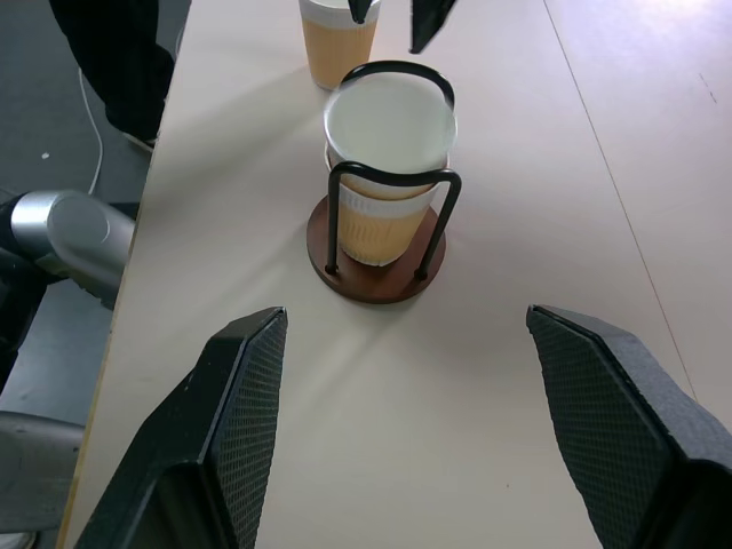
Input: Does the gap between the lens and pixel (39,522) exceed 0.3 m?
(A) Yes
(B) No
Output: (A) Yes
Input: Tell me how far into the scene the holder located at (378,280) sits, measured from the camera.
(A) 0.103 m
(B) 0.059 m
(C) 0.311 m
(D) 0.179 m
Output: (C) 0.311 m
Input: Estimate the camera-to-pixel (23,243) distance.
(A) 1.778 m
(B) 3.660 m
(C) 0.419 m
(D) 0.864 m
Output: (C) 0.419 m
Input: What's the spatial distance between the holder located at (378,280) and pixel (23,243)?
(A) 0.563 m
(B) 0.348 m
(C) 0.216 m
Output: (B) 0.348 m
